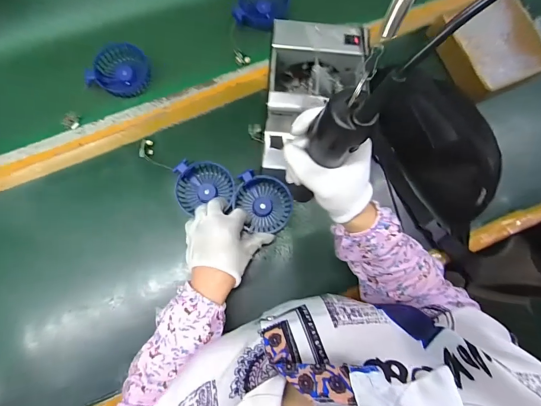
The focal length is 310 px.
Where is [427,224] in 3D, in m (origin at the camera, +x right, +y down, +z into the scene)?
(0.250, 0.034, 0.509)

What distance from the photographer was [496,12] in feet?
1.73

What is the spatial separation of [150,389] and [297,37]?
0.47 meters

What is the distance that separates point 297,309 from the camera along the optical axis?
13.22 inches

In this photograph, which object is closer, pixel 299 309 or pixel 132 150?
pixel 299 309

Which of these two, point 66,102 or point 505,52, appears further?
point 66,102

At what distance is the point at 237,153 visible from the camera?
22.98 inches

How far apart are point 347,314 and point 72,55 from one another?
68.8 centimetres

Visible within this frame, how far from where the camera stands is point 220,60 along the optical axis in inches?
28.84

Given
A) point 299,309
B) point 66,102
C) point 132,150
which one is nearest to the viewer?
point 299,309

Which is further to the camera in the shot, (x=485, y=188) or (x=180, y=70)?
(x=180, y=70)

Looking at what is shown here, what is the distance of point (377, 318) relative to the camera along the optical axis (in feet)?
1.00

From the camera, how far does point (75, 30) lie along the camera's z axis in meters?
0.61

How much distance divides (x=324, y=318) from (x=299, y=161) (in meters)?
0.16

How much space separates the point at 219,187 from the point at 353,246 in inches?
9.26

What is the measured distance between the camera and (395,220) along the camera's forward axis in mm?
350

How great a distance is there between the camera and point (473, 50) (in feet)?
1.80

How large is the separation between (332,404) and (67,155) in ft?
1.69

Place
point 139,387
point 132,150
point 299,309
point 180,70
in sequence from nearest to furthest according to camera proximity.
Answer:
point 299,309
point 139,387
point 132,150
point 180,70

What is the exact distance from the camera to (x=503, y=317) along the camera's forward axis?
4.471 ft

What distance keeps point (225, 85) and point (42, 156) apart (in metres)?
0.32

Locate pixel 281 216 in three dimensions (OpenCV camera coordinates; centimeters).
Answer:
(1.7, 2.2, 49.7)

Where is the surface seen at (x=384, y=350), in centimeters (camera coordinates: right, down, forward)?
(9.9, 12.8, 27.5)
